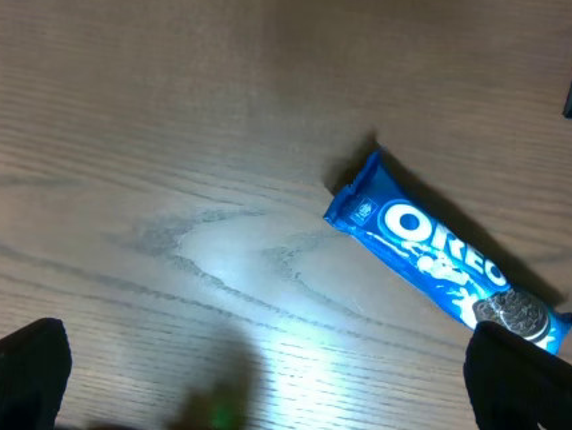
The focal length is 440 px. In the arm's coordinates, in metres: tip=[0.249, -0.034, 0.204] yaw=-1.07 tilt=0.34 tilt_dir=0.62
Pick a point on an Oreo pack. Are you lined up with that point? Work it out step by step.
Oreo pack: at (374, 214)
Where the gripper would land: (274, 203)
Error right in the picture: about 0.062 m
Error up in the picture: about 0.000 m
Picture right, in the arm's axes = (cos(yaw), sin(yaw)) = (cos(-1.07), sin(-1.07)) = (0.480, -0.877)
Picture up, in the arm's axes = (-sin(yaw), cos(yaw)) = (0.877, 0.480)
Move = error right * picture right + error up * picture up = 0.062 * (0.480, -0.877) + 0.000 * (0.877, 0.480) = (0.030, -0.054) m
Goal = tip + move = (0.249, -0.034) + (0.030, -0.054) = (0.279, -0.088) m
Length of the move = sqrt(0.030^2 + (-0.054)^2) = 0.062 m
Lined up (within 0.02 m)? 0.062 >= 0.02, so no
